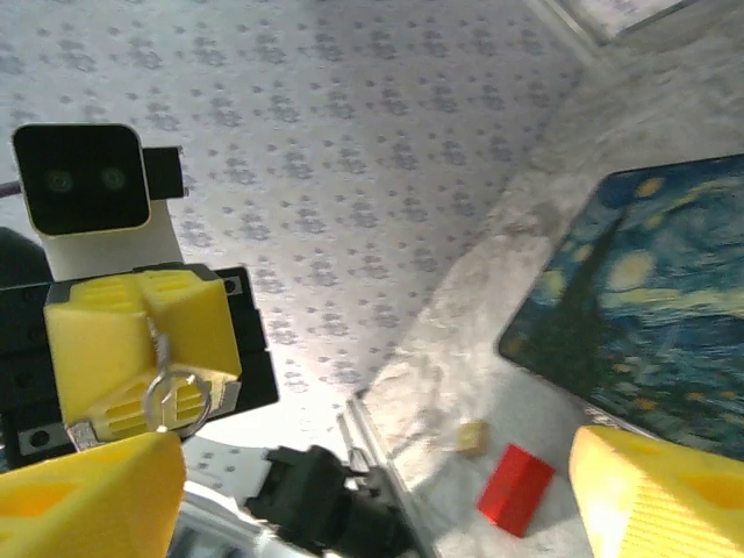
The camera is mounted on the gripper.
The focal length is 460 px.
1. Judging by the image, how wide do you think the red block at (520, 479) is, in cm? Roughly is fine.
4 centimetres
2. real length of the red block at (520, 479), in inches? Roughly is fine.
2 inches
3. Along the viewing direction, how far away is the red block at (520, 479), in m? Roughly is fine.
0.34 metres
